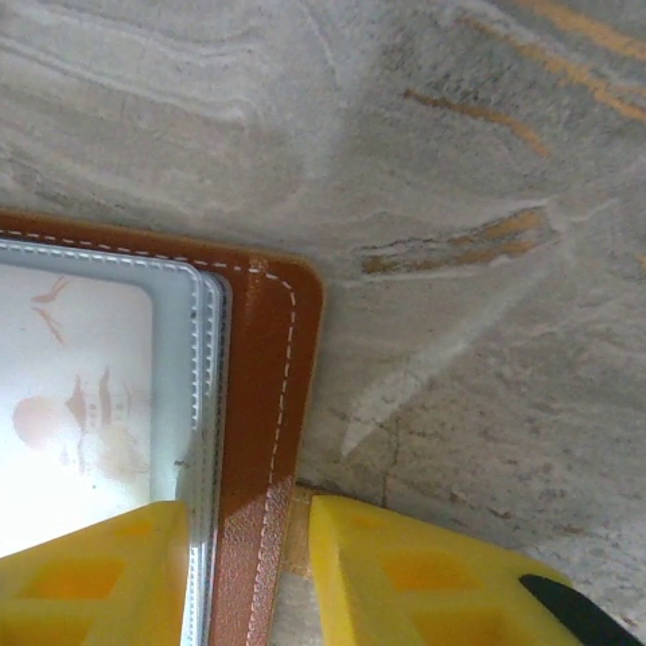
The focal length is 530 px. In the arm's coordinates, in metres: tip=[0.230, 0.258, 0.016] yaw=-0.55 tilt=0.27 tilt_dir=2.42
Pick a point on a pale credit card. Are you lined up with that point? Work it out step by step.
Pale credit card: at (16, 390)
Going straight down, the gripper lands at: (252, 522)
Offset right in the image ≈ -0.038 m
Offset up in the image ≈ 0.026 m
Image right, in the arm's axes = (cos(yaw), sin(yaw)) = (cos(-0.55), sin(-0.55)) = (0.853, -0.523)
Image up, in the arm's axes = (-sin(yaw), cos(yaw)) = (0.523, 0.853)
Move = offset right × image right + offset up × image up = -0.038 × (0.853, -0.523) + 0.026 × (0.523, 0.853) = (-0.019, 0.042) m
New position = tip + move = (0.230, 0.258) + (-0.019, 0.042) = (0.211, 0.300) m
Length of the move = √((-0.019)² + 0.042²) = 0.046 m
Lined up (within 0.02 m)? 0.046 ≥ 0.02, so no
